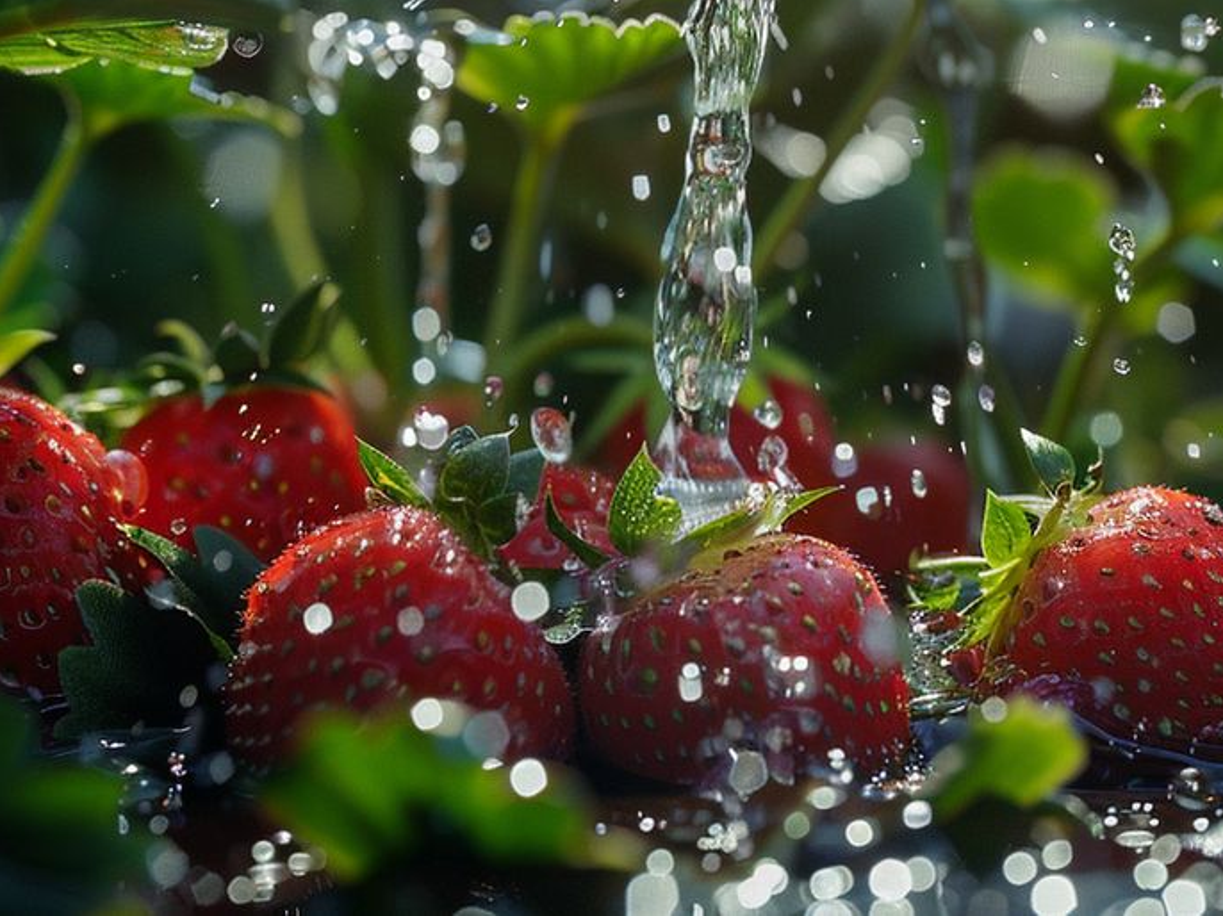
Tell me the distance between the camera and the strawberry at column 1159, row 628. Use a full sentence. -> The camera's distance to the strawberry at column 1159, row 628 comes out to 314 millimeters.
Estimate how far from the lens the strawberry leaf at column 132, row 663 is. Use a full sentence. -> The picture puts the strawberry leaf at column 132, row 663 at a depth of 301 millimeters.
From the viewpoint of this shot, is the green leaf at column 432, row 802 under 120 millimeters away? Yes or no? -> No
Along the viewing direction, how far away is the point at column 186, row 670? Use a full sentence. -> Looking through the camera, the point at column 186, row 670 is about 307 millimeters away.
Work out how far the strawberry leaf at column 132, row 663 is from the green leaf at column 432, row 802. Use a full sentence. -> The estimated distance from the green leaf at column 432, row 802 to the strawberry leaf at column 132, row 663 is 75 millimeters.
